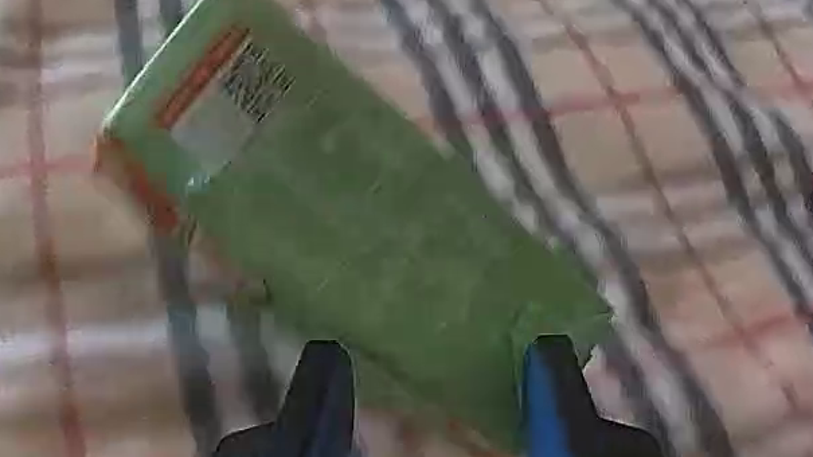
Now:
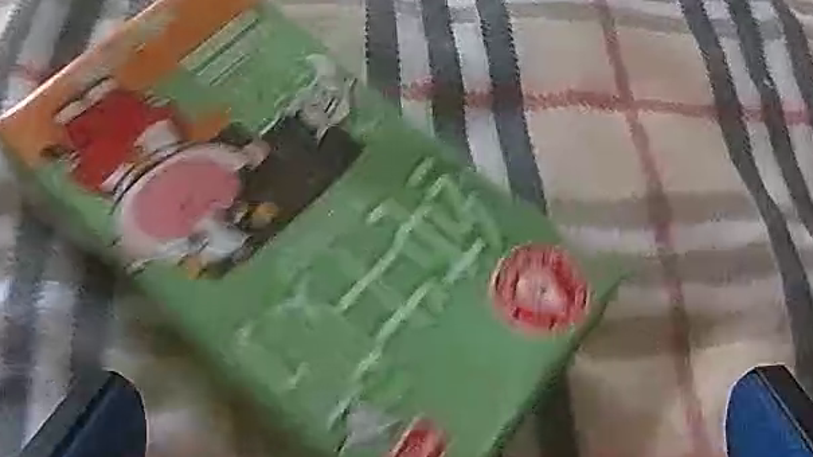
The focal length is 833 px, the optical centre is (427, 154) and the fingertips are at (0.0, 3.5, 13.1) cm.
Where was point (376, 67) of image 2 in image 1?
[138, 136]
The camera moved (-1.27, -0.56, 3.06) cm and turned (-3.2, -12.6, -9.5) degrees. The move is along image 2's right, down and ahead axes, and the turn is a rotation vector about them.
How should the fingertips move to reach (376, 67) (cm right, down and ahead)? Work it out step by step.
In image 1: (138, 136)
Lens distortion: too large to triangulate
Depth ≈ 16.5 cm
Right of the camera = (x − centre x) × depth ÷ focal length = (376 − 427) × 16.5 ÷ 833 = -1.0 cm
Down from the camera = (y − centre y) × depth ÷ focal length = (67 − 154) × 16.5 ÷ 833 = -1.7 cm
From the fingertips = (right, down, depth) − fingertips = (-1.0, -1.7, 16.5) − (0.0, 3.5, 13.1) = (-1.0, -5.2, 3.4) cm
Is that point where the fingertips would close? no
